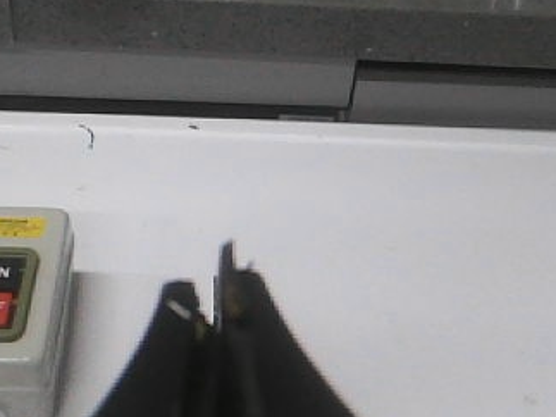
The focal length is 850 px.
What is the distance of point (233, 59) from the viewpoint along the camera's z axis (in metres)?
0.550

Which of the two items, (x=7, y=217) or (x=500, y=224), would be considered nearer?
(x=7, y=217)

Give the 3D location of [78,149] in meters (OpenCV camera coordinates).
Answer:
(-0.128, -0.037, 0.534)

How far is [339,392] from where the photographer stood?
0.421m

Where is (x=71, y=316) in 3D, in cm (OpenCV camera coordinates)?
(-10.5, 5.5, 43.4)

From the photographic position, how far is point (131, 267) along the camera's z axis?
0.465m

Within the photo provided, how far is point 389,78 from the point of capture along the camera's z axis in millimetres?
572

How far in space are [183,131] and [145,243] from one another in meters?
0.108

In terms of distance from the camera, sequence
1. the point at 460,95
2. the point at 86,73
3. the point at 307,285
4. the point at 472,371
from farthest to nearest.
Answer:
the point at 460,95, the point at 86,73, the point at 307,285, the point at 472,371

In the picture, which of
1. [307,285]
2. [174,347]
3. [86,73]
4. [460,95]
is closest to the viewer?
[174,347]

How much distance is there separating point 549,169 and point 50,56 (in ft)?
1.092

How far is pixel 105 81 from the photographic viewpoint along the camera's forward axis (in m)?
0.557

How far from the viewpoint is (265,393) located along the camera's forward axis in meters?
0.084

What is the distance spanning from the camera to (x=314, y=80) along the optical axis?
56.9cm

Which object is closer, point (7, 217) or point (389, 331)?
point (7, 217)

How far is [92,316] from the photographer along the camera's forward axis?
0.436m

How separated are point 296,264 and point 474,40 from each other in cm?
18.6

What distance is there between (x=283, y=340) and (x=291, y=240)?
0.399m

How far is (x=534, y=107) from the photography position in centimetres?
59.6

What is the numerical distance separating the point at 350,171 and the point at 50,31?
8.24 inches

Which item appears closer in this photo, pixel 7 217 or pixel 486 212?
pixel 7 217

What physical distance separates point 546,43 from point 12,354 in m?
0.375

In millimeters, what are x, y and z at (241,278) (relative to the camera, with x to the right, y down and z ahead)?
(-5, 9, 108)
